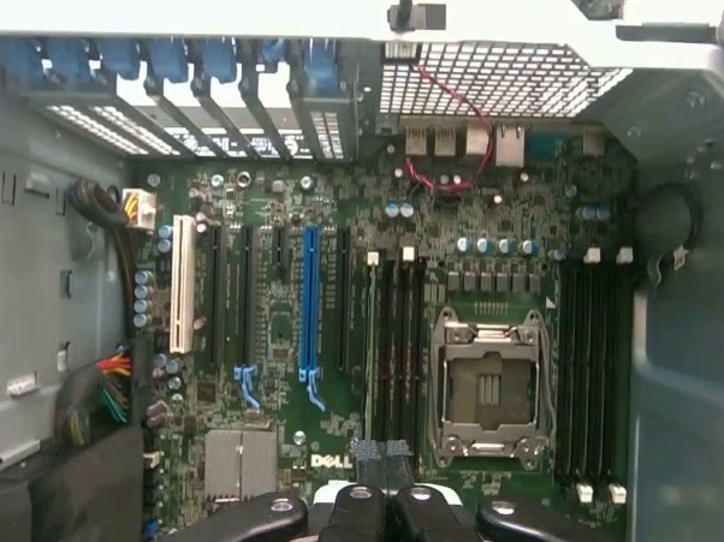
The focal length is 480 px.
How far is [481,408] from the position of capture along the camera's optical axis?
304mm

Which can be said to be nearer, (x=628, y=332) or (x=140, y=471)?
(x=140, y=471)

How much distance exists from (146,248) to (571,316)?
0.28m

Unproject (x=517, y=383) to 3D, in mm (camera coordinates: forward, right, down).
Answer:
(304, 100, 73)

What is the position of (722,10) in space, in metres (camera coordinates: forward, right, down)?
(0.175, 0.132, -0.096)

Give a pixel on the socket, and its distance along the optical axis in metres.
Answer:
[488,388], 0.304 metres

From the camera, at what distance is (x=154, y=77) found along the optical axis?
199 millimetres

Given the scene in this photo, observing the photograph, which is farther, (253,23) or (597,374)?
(597,374)

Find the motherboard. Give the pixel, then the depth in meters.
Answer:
(334, 460), 0.305 meters

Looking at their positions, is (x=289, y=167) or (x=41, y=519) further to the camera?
(x=289, y=167)

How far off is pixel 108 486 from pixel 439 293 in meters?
0.22

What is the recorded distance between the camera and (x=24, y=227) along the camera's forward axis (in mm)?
218

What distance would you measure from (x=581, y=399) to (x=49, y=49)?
0.34m

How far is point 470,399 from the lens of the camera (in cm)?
30.4

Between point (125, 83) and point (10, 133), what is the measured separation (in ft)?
0.19

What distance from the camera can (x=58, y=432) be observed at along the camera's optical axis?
237mm

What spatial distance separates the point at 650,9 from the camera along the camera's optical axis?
26.7 centimetres

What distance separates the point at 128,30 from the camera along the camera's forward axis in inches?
6.28

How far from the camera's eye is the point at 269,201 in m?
0.31
